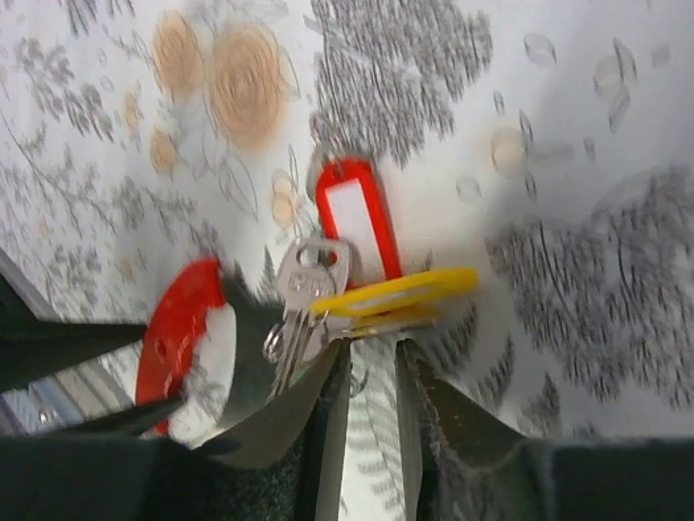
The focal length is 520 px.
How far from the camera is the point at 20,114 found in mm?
306

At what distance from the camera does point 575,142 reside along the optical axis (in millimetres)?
111

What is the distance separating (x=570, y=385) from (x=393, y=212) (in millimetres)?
65

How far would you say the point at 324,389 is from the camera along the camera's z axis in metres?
0.102

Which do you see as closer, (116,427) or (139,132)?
(116,427)

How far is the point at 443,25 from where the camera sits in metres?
0.127

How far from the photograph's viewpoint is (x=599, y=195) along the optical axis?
10.9 centimetres

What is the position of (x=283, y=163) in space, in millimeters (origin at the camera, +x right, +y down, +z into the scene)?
(-20, -31, 171)

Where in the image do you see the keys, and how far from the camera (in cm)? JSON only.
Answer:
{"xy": [303, 284], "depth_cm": 16.4}

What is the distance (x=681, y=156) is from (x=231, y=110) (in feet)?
0.456

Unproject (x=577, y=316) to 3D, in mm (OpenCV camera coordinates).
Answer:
(53, 13, 116)

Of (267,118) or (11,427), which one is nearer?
(267,118)

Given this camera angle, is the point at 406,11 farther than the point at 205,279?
No

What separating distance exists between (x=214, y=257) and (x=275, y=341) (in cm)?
4.5

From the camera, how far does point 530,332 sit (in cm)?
12.4

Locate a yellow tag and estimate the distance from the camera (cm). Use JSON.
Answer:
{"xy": [398, 296], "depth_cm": 13.7}

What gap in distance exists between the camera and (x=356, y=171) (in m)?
0.147

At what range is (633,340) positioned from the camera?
0.109 meters

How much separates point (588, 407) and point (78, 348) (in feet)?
0.671

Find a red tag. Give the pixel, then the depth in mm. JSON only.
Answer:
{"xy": [352, 220], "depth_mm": 151}
